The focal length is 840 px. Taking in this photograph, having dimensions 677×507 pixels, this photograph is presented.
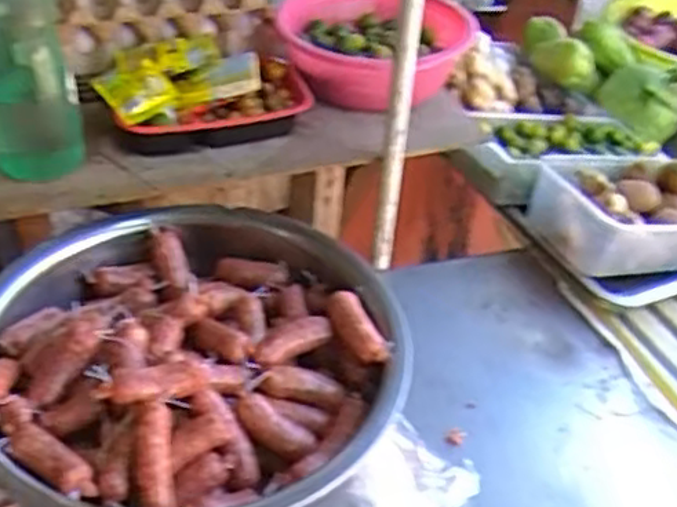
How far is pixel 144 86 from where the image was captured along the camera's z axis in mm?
890

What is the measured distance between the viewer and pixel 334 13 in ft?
3.631

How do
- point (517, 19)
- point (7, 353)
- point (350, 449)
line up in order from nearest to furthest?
point (350, 449), point (7, 353), point (517, 19)

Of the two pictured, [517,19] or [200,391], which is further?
[517,19]

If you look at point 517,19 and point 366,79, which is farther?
point 517,19

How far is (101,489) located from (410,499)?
10.10 inches

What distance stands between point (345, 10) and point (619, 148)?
0.405 metres

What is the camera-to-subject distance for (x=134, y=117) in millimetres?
889

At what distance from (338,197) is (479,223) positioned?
2.678 ft

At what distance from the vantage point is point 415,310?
0.934m

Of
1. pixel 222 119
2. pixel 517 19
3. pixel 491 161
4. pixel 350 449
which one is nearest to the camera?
pixel 350 449

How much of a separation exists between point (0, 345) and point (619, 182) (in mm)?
725

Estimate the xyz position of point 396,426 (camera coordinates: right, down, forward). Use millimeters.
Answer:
(46, 139, 669)

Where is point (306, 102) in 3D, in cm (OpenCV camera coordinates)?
(-3.5, -16.7, 92.9)

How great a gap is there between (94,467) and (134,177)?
345mm

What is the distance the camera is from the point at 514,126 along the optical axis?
1.111 m

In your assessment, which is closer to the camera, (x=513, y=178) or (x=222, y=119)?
(x=222, y=119)

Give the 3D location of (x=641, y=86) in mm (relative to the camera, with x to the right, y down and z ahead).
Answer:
(428, -236, 1195)

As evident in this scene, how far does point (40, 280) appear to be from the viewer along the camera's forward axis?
77.7cm

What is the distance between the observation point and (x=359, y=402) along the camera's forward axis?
71.4 centimetres

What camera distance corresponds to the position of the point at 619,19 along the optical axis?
4.719ft

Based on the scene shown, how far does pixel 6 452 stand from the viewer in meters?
0.615

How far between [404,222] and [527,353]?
758mm
